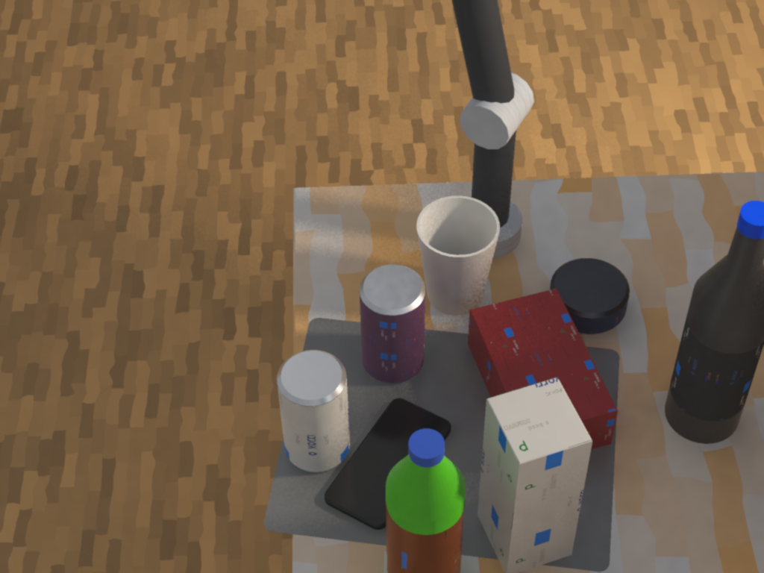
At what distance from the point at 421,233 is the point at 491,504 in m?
0.319

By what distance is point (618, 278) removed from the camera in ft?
5.038

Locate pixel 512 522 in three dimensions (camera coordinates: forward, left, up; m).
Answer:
(1.271, -0.116, -0.211)

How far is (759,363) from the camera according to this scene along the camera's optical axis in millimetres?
1504

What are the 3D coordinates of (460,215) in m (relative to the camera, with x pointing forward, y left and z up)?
(1.527, -0.084, 0.076)

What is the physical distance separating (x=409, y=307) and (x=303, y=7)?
1699 millimetres

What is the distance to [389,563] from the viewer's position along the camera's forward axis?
130.5 centimetres

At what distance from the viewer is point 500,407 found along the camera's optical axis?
1233mm

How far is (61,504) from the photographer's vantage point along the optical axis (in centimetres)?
221.0

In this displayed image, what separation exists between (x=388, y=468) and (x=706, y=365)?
0.326 meters

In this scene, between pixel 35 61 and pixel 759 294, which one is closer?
pixel 759 294

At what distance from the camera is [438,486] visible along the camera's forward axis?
47.13 inches

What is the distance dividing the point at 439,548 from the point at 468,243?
41.2 cm

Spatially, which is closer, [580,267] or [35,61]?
[580,267]

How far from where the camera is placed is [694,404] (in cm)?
139.9

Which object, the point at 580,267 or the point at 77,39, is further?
the point at 77,39

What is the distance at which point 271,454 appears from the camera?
2265mm
